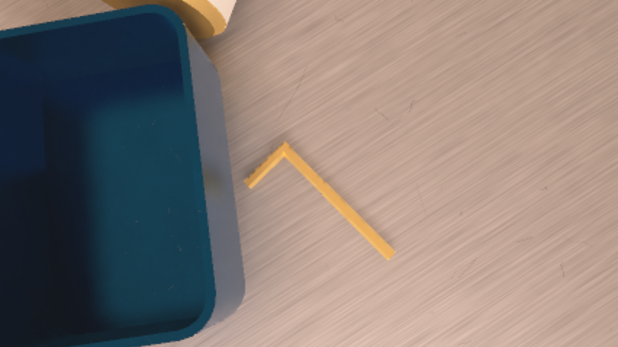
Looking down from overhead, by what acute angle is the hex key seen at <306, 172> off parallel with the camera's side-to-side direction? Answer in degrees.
45

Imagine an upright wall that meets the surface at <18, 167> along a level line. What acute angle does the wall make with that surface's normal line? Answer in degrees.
90

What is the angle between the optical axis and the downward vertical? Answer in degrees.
9

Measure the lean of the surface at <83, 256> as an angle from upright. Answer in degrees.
90

